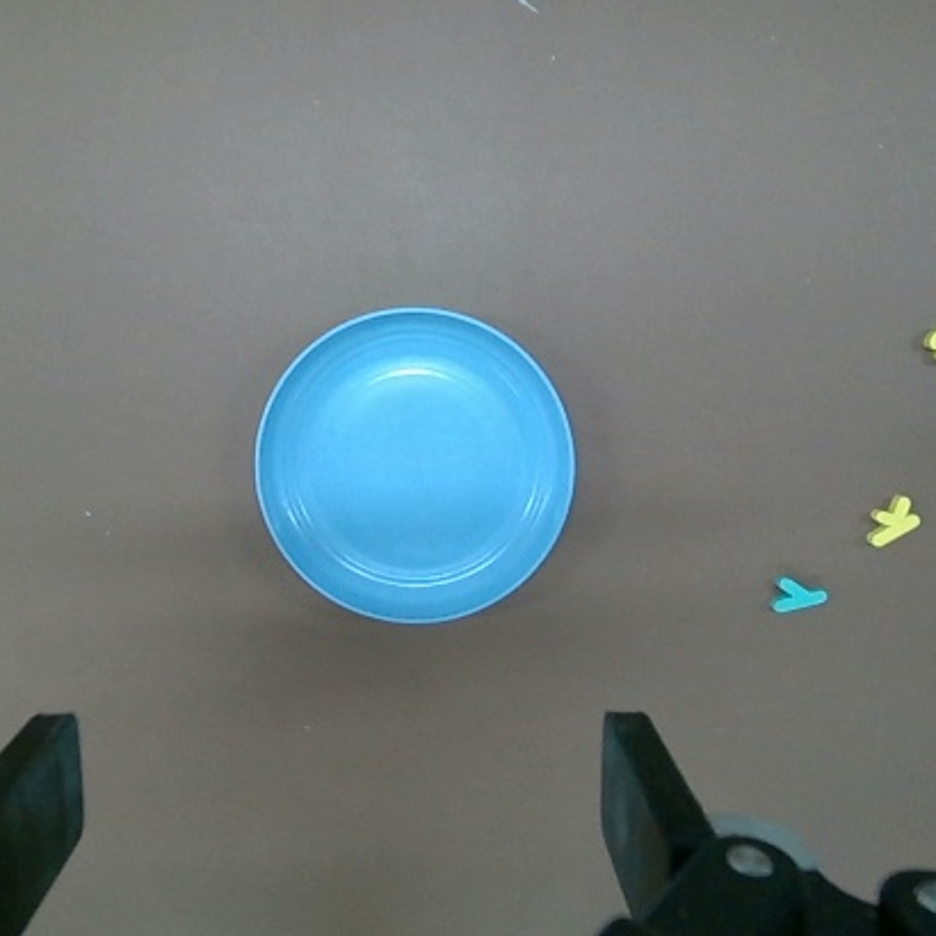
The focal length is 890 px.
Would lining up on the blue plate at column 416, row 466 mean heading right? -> Yep.
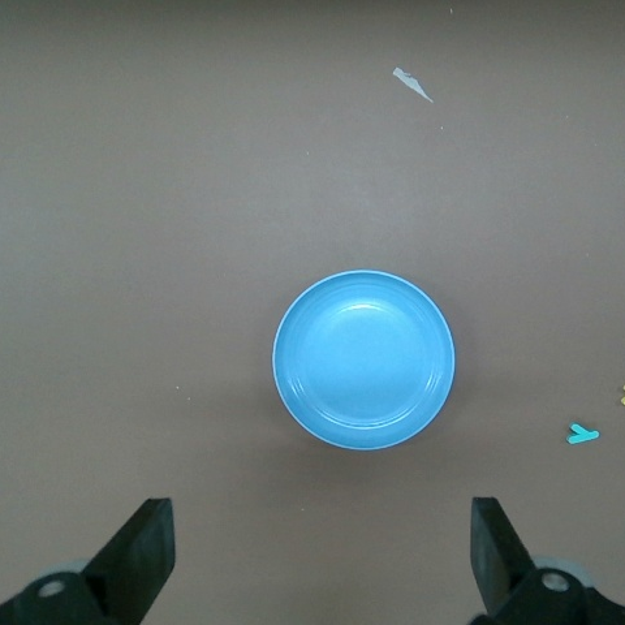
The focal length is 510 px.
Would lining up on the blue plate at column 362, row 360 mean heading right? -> Yep.
